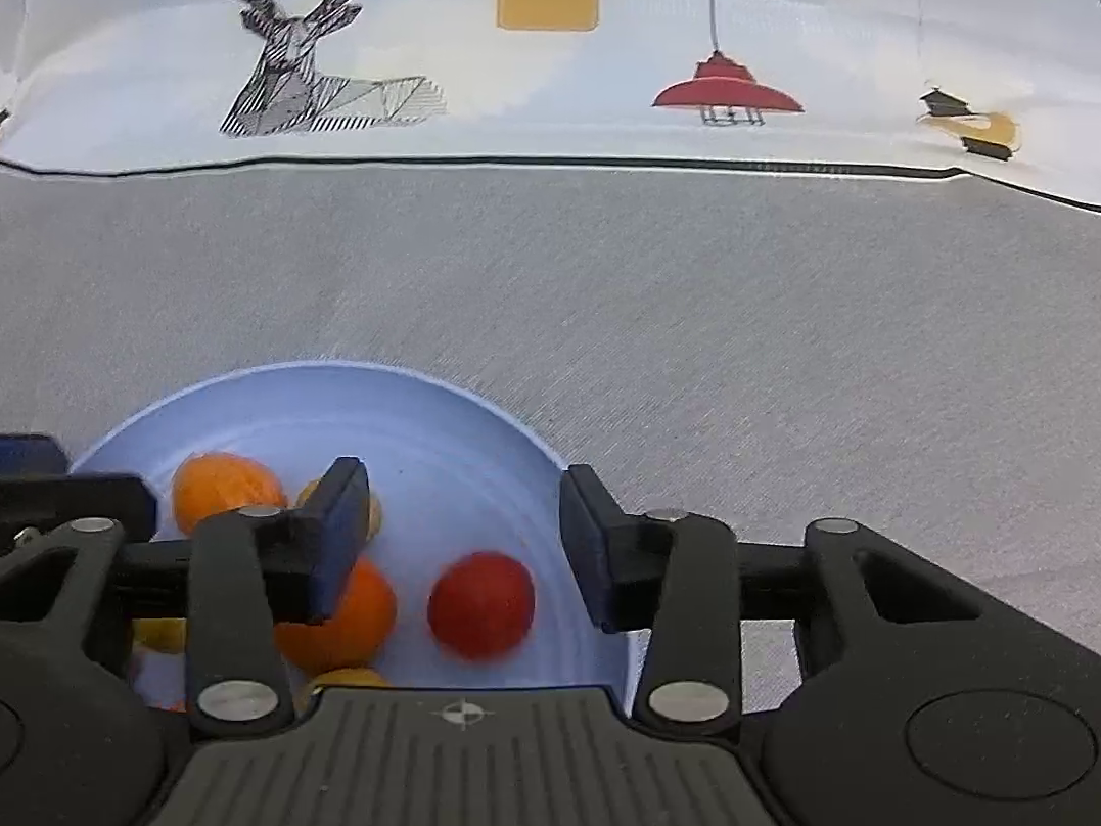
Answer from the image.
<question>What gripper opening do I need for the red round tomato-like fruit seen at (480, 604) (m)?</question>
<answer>0.030 meters</answer>
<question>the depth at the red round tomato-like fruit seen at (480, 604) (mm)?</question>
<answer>200 millimeters</answer>
